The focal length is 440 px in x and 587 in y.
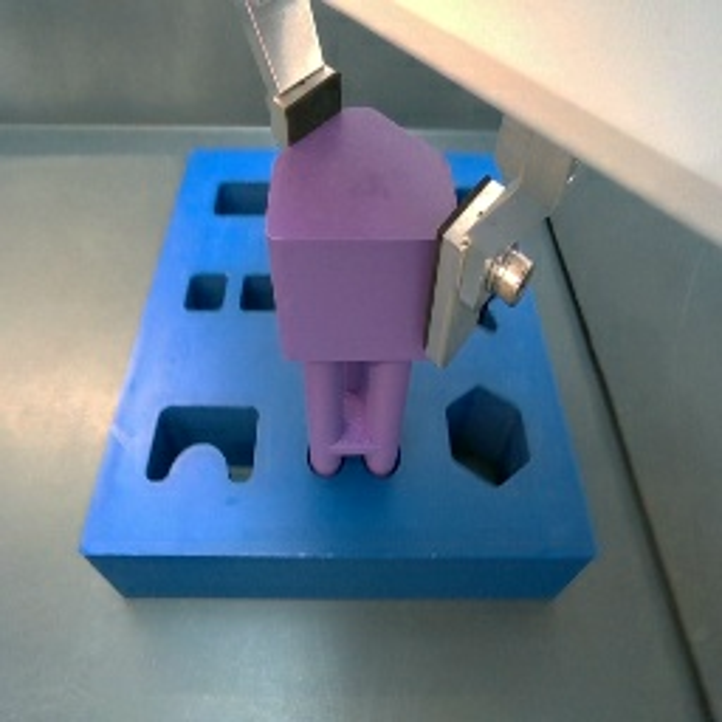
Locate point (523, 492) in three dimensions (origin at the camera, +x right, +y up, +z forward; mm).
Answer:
(79, -46, 205)

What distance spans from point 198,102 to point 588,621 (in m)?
0.439

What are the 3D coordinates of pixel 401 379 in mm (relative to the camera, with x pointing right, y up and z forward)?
(18, -5, 164)

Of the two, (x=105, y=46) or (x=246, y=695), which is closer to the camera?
(x=246, y=695)

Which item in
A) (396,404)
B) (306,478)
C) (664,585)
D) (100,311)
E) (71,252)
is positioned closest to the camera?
(396,404)

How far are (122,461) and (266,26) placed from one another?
0.159 m

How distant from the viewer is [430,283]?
0.125 meters

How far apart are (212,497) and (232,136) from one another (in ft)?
1.020

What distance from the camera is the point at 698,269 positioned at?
23.8 cm

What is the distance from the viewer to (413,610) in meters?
0.226

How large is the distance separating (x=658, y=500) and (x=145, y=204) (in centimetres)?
40.4

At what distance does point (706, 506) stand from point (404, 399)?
17.0cm

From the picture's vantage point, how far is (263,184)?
31.0 cm

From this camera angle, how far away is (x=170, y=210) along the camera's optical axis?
14.54 inches

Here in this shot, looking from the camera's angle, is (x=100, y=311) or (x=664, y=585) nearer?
(x=664, y=585)

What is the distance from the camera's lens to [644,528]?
0.818 ft

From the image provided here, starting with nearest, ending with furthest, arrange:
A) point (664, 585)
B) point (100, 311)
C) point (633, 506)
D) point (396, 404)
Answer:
point (396, 404) < point (664, 585) < point (633, 506) < point (100, 311)

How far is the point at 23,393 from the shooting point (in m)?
0.282

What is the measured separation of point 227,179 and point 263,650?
228 mm

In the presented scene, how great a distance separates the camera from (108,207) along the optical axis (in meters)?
0.369

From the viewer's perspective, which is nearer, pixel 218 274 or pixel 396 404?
pixel 396 404

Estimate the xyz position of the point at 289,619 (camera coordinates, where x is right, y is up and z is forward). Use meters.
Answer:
(-0.033, -0.099, 0.223)

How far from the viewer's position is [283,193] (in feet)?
0.403
